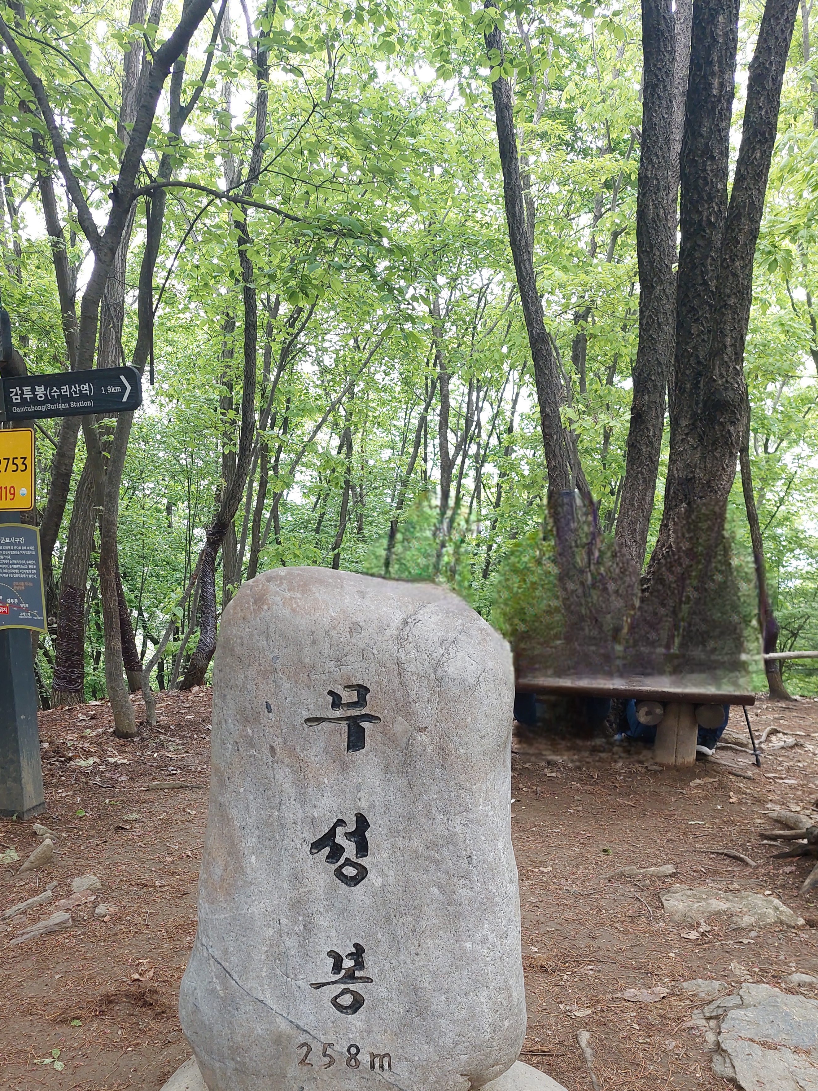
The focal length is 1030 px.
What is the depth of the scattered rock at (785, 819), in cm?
454.1
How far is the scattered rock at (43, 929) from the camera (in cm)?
351.9
